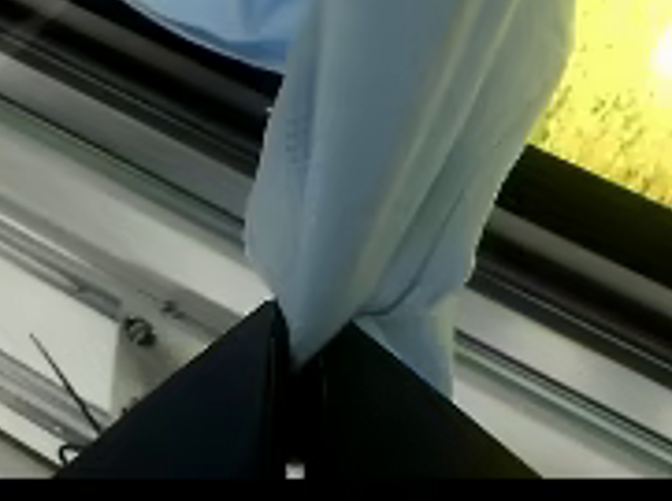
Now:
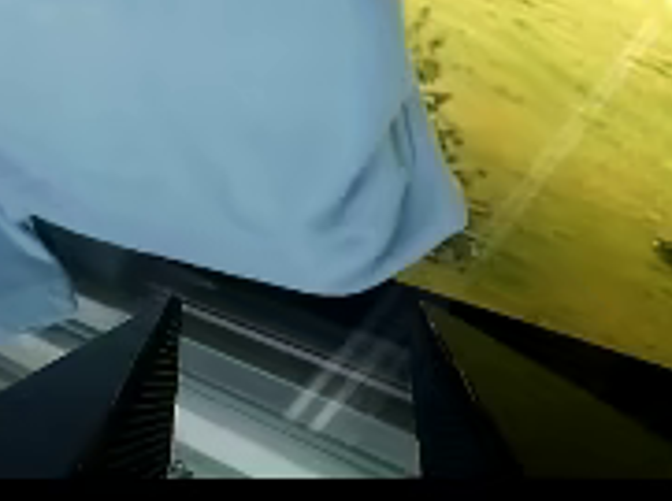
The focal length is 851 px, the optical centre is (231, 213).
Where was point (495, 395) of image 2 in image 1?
on the gripper
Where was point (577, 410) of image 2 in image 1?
on the gripper
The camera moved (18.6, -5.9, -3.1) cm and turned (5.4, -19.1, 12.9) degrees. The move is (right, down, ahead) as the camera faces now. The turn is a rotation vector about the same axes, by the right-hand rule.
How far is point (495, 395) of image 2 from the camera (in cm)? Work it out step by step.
Match in image 1: it moves with the camera, so can't triangulate
Depth by eye ≈ 13.8 cm
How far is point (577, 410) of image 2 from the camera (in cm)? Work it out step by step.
Match in image 1: it moves with the camera, so can't triangulate
Depth by eye ≈ 12.2 cm
